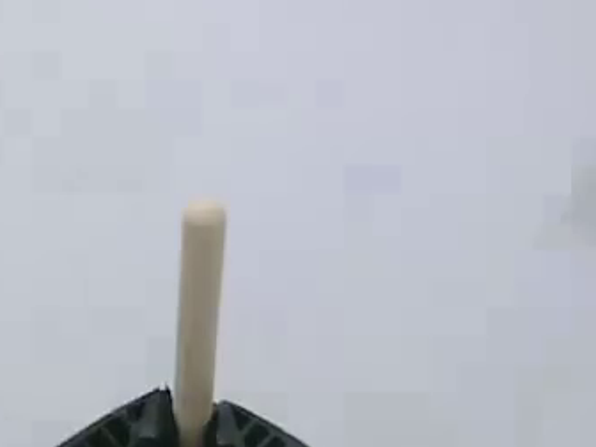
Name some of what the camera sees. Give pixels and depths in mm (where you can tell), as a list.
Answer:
- pale wall (463, 93): 469 mm
- held chopstick (197, 286)

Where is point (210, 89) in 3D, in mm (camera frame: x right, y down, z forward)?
(-54, -82, 494)

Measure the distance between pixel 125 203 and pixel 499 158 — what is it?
0.23 m

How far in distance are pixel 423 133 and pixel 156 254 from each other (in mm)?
182

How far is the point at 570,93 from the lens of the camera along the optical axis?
0.46 m

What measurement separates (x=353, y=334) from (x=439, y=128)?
0.13 meters

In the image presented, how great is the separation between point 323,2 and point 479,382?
23.8 centimetres

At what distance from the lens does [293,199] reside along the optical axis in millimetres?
493

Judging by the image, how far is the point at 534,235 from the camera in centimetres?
46.6

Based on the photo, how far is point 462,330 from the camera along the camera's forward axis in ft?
1.56

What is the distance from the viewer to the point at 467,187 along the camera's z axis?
47.2 centimetres

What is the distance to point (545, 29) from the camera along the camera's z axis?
0.46m

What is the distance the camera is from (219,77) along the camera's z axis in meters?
0.49

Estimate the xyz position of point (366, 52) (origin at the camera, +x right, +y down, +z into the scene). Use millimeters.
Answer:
(39, -99, 477)

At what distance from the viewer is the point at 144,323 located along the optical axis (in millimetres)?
523
